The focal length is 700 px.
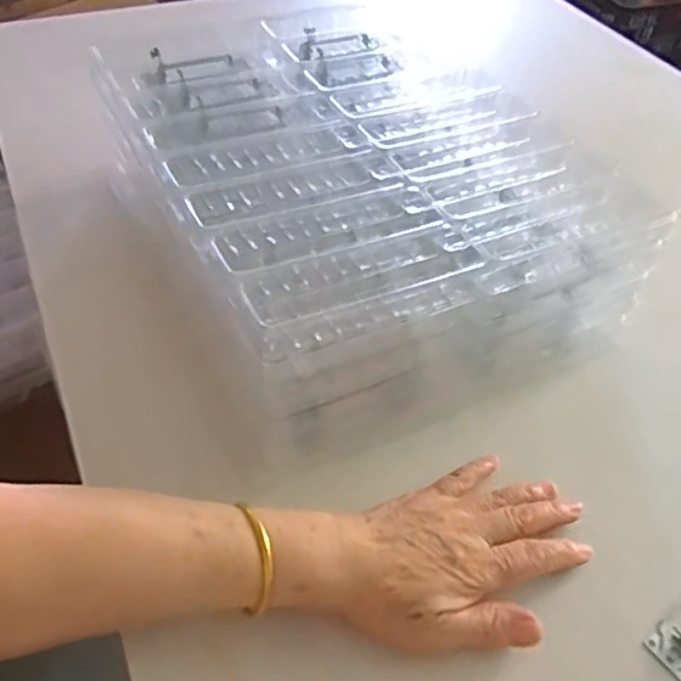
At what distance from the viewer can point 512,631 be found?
431 millimetres

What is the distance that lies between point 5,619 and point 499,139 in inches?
20.29

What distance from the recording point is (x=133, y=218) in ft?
2.195

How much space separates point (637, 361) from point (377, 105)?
0.333m

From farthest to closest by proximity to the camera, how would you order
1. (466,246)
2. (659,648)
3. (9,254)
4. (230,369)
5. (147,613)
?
(9,254) → (230,369) → (466,246) → (659,648) → (147,613)

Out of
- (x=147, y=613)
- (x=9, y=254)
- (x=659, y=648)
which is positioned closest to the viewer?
(x=147, y=613)

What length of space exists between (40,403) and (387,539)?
580mm

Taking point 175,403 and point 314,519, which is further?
point 175,403

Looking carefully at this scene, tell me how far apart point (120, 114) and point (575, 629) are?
0.555 metres

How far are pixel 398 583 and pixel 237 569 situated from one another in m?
0.096

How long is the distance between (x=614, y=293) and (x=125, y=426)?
44.2 cm

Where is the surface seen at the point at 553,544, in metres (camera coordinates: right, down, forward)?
(0.140, 0.133, 0.464)

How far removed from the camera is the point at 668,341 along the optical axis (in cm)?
61.8

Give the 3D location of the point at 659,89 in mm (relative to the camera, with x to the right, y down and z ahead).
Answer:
(430, -339, 929)

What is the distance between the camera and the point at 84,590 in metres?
0.377

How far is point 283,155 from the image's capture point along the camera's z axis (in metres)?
0.603

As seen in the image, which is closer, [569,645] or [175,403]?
[569,645]

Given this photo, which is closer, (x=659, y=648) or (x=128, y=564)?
(x=128, y=564)

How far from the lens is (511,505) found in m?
0.479

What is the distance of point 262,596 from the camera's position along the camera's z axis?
41.1 centimetres

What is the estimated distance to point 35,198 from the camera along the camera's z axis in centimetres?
71.9

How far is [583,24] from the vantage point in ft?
3.535

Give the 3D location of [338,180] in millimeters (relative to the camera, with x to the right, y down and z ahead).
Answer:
(-1, -130, 564)
